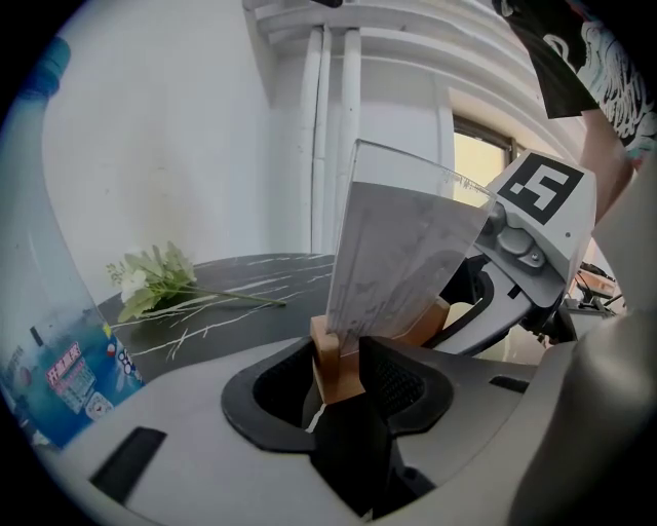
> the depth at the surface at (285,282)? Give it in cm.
Around 30.5 centimetres
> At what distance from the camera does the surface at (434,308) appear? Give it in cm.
Around 10.5 centimetres
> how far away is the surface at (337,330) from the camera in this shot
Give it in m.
Around 0.089 metres
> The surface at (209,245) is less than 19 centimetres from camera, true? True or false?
False
